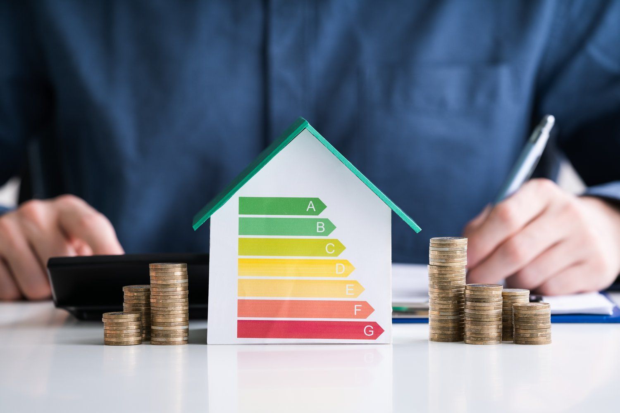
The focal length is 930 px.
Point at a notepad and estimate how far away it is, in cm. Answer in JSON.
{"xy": [580, 304], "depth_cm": 66.6}
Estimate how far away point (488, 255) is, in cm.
72.5
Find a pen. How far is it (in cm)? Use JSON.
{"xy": [528, 158], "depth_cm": 79.7}
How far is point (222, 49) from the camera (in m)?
1.035
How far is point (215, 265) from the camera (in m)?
0.567
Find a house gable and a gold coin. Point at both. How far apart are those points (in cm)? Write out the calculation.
House gable: at (276, 150), depth ~ 56.6 cm
Gold coin: at (123, 323), depth ~ 56.5 cm
Offset across the image ~ 14.1 cm
Depth offset = 56.6 - 56.5 = 0.1 cm
Straight-line distance = sqrt(offset across the image**2 + depth offset**2) = sqrt(14.1**2 + 0.1**2) = 14.1 cm
